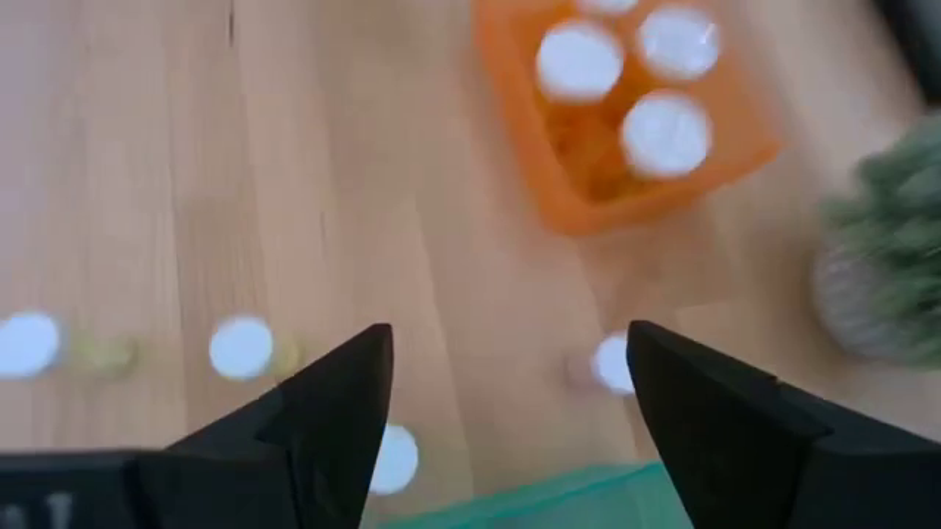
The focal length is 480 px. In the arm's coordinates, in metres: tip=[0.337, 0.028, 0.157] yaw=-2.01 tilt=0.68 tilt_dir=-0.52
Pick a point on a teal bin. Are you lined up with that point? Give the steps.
Teal bin: at (606, 497)
Spot straight below the gripper: (467, 390)
Offset right in the picture ~ 0.077 m
Offset up in the picture ~ -0.056 m
Picture right, in the arm's axes = (cos(yaw), sin(yaw)) = (cos(-2.01), sin(-2.01)) = (-0.425, -0.905)
Picture up, in the arm's axes = (-sin(yaw), cos(yaw)) = (0.905, -0.425)
Move = offset right * picture right + offset up * picture up = 0.077 * (-0.425, -0.905) + (-0.056) * (0.905, -0.425) = (-0.083, -0.046) m
Target = tip + move = (0.337, 0.028) + (-0.083, -0.046) = (0.254, -0.018) m
Length of the move = sqrt((-0.083)**2 + (-0.046)**2) = 0.095 m
Lined up (within 0.02 m)? 0.095 >= 0.02, so no
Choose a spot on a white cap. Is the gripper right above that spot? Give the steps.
White cap: at (580, 60)
Spot straight below the gripper: (467, 390)
Offset right in the picture ~ 0.057 m
Offset up in the picture ~ 0.173 m
Picture right, in the arm's axes = (cos(yaw), sin(yaw)) = (cos(-2.01), sin(-2.01)) = (-0.425, -0.905)
Picture up, in the arm's axes = (-sin(yaw), cos(yaw)) = (0.905, -0.425)
Move = offset right * picture right + offset up * picture up = 0.057 * (-0.425, -0.905) + 0.173 * (0.905, -0.425) = (0.132, -0.125) m
Target = tip + move = (0.337, 0.028) + (0.132, -0.125) = (0.469, -0.097) m
Length of the move = sqrt(0.132**2 + (-0.125)**2) = 0.182 m
Lined up (within 0.02 m)? 0.182 >= 0.02, so no
